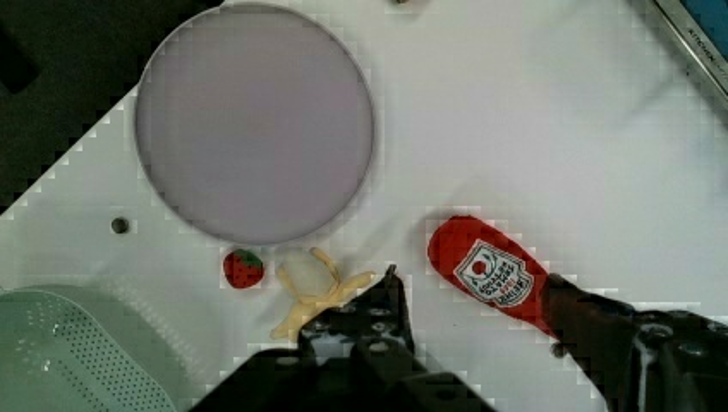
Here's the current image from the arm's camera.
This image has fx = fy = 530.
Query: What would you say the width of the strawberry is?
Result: The real width of the strawberry is roughly 44 millimeters.
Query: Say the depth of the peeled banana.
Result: The peeled banana appears at a camera distance of 549 millimeters.
